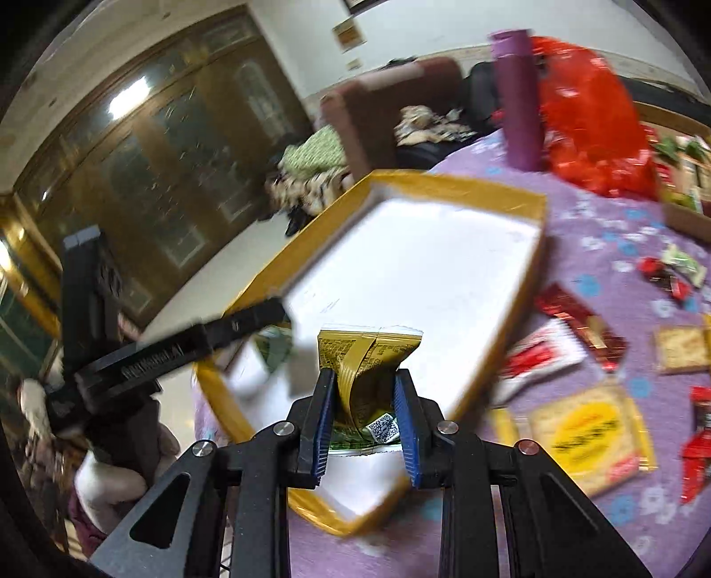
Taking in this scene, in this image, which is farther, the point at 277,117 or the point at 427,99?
the point at 277,117

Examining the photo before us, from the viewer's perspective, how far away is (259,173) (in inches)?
105.23

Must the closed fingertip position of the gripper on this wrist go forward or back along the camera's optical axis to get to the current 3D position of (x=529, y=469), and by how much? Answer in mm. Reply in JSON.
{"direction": "back", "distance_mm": 73}

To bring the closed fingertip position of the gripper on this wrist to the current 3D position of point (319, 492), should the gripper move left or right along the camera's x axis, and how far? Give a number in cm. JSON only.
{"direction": "left", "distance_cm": 3.0}

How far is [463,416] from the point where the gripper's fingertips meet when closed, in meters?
0.08

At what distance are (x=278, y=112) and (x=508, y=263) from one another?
3.27 meters

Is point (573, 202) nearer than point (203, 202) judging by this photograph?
Yes

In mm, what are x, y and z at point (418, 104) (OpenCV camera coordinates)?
(305, -1086, 1162)

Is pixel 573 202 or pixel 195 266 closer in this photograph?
pixel 573 202

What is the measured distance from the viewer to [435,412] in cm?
8.9

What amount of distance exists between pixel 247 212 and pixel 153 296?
1.45 meters

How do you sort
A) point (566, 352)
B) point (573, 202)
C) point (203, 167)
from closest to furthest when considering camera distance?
point (566, 352) → point (573, 202) → point (203, 167)

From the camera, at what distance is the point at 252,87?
2089mm

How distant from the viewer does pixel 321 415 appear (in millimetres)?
90

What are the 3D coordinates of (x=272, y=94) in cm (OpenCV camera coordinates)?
(-100.5, -236.5, 226.8)

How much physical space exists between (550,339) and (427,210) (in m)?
0.21

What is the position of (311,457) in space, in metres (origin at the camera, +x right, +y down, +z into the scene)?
(-0.015, 0.045, 0.071)

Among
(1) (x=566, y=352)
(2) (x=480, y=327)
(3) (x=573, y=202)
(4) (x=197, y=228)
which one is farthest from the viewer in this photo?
(4) (x=197, y=228)

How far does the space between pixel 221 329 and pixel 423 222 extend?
245 millimetres

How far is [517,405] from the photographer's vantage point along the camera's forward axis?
15.2cm

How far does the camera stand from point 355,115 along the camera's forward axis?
1.03 m

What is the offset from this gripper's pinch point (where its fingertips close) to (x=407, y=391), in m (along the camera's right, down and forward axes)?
(0.016, -0.004, -0.029)

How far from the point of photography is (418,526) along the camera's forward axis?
0.12m

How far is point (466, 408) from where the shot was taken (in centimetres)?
15.1

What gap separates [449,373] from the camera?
0.18m

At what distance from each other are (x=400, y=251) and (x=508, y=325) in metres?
0.15

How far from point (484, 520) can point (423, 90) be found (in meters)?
1.67
